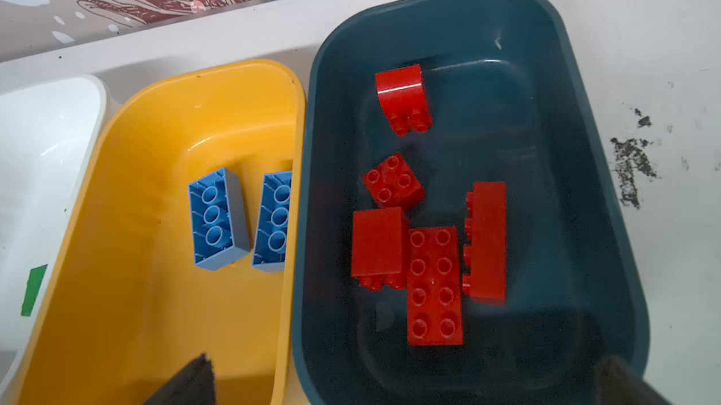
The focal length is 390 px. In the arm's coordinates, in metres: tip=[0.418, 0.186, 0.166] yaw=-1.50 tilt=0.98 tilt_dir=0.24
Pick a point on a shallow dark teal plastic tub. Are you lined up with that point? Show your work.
Shallow dark teal plastic tub: at (511, 69)
Going straight down, the gripper lands at: (467, 375)
Error right in the picture ≈ 0.052 m
Error up in the picture ≈ 0.193 m
Picture right, in the arm's axes = (cos(yaw), sin(yaw)) = (cos(-1.50), sin(-1.50)) = (0.071, -0.997)
Picture up, in the arm's axes = (-sin(yaw), cos(yaw)) = (0.997, 0.071)
Move = error right × picture right + error up × picture up = 0.052 × (0.071, -0.997) + 0.193 × (0.997, 0.071) = (0.196, -0.038) m
Goal = tip + move = (0.418, 0.186) + (0.196, -0.038) = (0.614, 0.148) m
Distance to move = √(0.196² + (-0.038)²) = 0.200 m
Lined up (within 0.02 m)? 0.200 ≥ 0.02, so no
